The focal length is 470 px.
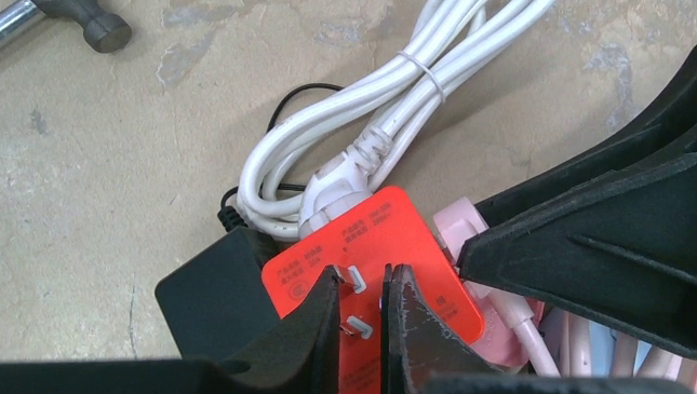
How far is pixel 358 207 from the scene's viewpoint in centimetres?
16.1

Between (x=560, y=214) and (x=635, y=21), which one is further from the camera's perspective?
(x=635, y=21)

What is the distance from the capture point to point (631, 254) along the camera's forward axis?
0.133m

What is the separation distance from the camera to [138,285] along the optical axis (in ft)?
0.694

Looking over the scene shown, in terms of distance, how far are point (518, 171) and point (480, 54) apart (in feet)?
0.265

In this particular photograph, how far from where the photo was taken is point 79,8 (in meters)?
0.202

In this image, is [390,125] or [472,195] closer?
[390,125]

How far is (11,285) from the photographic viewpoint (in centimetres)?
20.5

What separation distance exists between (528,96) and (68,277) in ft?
0.783

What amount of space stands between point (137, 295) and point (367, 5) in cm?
17.5

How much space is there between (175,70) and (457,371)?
0.647 ft

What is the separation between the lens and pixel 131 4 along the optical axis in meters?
0.220

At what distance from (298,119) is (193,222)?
0.239ft

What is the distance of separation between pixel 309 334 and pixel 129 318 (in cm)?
14.8

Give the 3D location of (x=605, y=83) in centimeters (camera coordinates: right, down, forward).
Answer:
(15.1, -6.7, 25.6)

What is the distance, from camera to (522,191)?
0.583 ft

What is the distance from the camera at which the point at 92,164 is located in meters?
0.213

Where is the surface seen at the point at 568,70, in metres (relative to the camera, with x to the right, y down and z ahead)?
(0.126, -0.073, 0.253)

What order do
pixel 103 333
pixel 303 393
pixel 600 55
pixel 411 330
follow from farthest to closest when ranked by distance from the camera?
1. pixel 600 55
2. pixel 103 333
3. pixel 411 330
4. pixel 303 393

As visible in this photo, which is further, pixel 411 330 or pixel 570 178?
pixel 570 178

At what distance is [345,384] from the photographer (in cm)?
15.3

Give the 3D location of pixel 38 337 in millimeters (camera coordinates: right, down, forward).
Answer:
(-127, 58, 205)

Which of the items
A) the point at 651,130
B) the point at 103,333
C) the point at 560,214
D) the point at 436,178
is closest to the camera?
the point at 560,214
